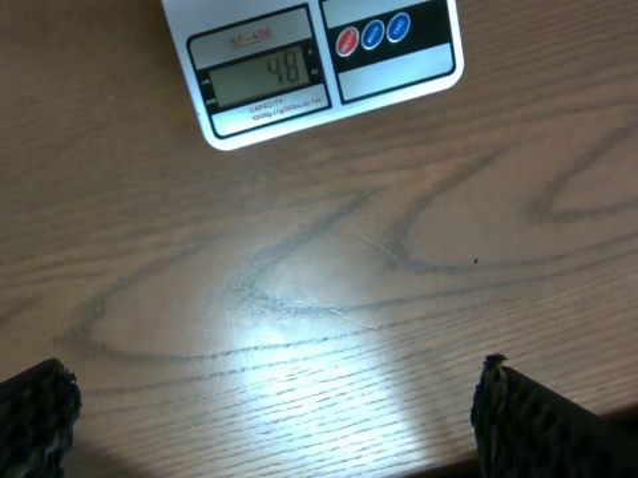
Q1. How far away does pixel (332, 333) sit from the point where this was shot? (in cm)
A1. The depth is 28.1 cm.

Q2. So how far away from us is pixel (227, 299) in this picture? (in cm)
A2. The camera is 26.8 cm from pixel (227, 299).

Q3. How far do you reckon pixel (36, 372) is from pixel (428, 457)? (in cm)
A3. That's roughly 28.6 cm.

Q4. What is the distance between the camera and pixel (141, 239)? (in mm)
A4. It's about 255 mm away.

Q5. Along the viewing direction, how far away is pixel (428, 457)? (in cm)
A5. About 30.3 cm from the camera.

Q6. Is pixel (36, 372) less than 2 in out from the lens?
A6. No

